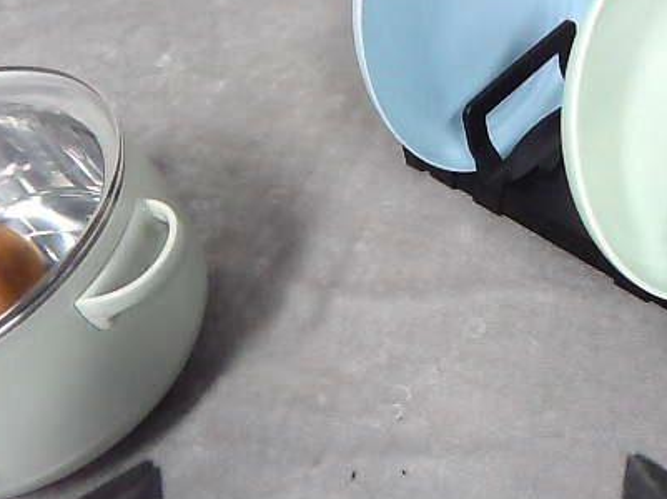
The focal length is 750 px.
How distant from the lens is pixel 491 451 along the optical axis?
15.89 inches

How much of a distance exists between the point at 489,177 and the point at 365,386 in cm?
16.4

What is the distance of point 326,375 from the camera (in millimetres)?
463

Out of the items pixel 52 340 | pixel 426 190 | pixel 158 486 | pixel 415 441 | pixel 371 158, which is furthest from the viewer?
pixel 371 158

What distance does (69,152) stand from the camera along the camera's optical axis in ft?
1.640

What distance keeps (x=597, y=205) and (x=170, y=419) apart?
0.935ft

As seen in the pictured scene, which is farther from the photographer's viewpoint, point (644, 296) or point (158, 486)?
point (644, 296)

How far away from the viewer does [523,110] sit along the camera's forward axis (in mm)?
533

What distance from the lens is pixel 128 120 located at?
687 mm

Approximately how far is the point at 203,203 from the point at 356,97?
15.4cm

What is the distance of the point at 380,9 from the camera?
1.492 feet

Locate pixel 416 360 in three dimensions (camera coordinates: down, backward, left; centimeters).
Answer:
(6.8, -45.4, -5.1)

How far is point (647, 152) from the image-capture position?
0.406 metres

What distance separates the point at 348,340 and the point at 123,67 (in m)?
0.406

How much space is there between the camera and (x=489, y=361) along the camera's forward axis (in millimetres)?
441

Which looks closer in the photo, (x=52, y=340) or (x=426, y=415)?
(x=52, y=340)

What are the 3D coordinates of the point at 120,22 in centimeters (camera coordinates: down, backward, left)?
(-22.6, -79.7, 21.2)

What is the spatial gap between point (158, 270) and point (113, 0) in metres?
0.534

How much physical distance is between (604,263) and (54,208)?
367mm

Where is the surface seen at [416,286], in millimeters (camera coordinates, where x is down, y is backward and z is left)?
(25, -491, -55)

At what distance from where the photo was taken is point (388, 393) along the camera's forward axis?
44.4cm

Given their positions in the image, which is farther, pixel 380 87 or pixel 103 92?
pixel 103 92

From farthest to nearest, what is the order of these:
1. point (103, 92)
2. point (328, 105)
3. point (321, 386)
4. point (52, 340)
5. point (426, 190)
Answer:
point (103, 92), point (328, 105), point (426, 190), point (321, 386), point (52, 340)
